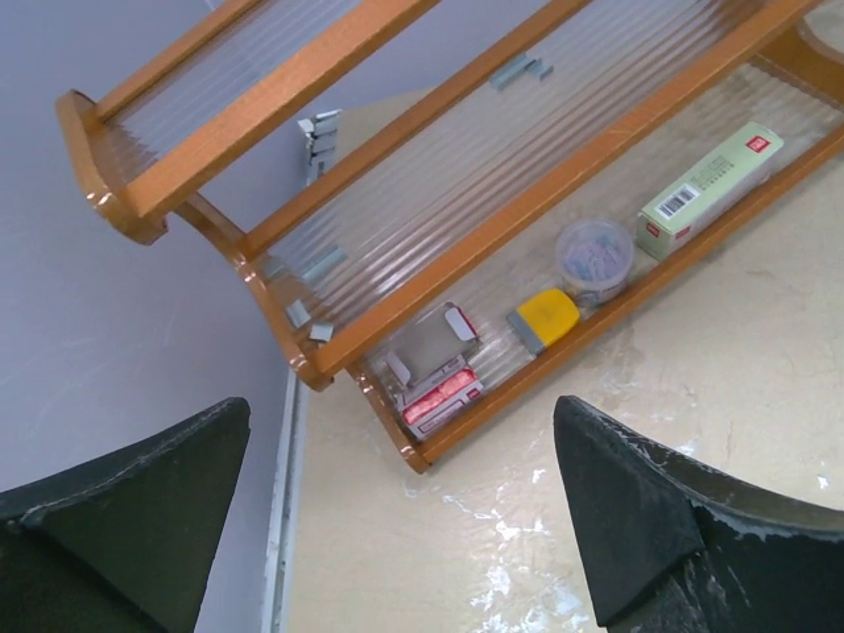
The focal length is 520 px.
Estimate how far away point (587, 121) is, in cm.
33.8
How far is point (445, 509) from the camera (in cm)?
41.9
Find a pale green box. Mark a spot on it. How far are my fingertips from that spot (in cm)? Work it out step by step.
Where the fingertips would meet: pixel (400, 407), depth: about 14.8 cm
Pale green box: pixel (736, 165), depth: about 39.2 cm
Forward = object depth - fingertip depth = 39.2 - 14.8 = 24.4 cm
Right of the fingertips: about 24.6 cm
Down from the fingertips: about -14.5 cm
Distance = sqrt(forward^2 + right^2 + down^2) = sqrt(24.4^2 + 24.6^2 + (-14.5)^2) = 37.6 cm
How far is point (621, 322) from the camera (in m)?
0.43
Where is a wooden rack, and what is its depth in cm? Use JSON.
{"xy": [139, 177], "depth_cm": 23.0}
